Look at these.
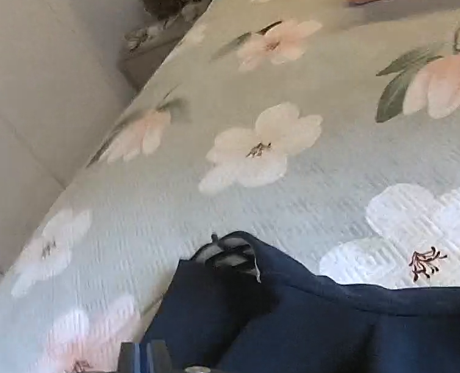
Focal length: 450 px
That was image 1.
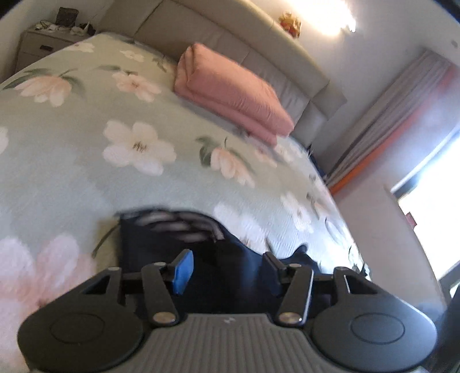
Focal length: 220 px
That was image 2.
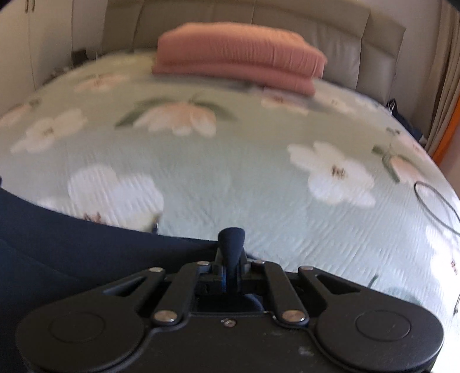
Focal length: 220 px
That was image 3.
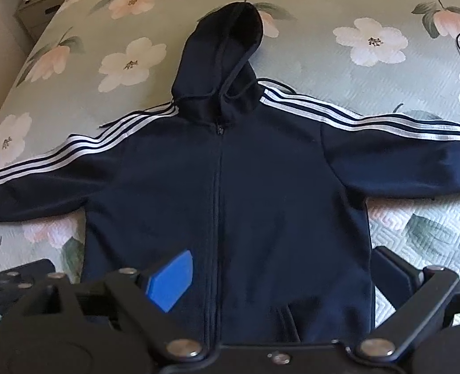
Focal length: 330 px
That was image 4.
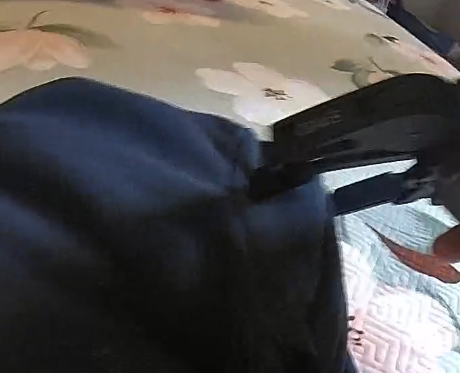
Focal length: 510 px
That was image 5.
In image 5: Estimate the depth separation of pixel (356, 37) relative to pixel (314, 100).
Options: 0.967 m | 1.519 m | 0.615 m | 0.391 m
0.391 m
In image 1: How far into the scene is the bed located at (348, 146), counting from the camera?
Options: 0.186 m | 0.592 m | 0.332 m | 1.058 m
0.592 m
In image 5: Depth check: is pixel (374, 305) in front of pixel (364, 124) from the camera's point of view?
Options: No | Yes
No
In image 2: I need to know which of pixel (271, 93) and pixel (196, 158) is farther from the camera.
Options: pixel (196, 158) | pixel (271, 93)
pixel (271, 93)
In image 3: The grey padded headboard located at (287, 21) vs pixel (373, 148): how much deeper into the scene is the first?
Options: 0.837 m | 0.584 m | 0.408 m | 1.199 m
0.408 m
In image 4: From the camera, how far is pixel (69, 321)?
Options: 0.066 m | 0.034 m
0.066 m
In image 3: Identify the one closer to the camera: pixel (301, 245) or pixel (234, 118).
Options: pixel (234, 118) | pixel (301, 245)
pixel (301, 245)
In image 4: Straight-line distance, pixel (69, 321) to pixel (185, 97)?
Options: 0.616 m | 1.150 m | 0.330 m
0.616 m
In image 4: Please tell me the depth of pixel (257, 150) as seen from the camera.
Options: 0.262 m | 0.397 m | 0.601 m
0.601 m
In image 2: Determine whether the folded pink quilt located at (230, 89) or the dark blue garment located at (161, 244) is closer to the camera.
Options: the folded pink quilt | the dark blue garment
the dark blue garment
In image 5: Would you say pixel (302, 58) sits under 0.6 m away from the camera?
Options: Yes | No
No
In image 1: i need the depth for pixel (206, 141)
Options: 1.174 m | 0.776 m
0.776 m
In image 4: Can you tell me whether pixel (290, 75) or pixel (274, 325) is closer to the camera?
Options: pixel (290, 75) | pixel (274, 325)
pixel (274, 325)
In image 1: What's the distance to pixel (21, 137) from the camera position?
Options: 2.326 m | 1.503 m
1.503 m
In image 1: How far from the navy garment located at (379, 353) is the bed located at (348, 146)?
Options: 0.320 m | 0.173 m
0.320 m
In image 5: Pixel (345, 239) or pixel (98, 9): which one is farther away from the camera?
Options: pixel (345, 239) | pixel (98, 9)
pixel (98, 9)
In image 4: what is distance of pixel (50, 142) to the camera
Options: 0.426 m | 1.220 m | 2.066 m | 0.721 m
0.721 m
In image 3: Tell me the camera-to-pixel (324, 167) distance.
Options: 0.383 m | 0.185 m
0.383 m
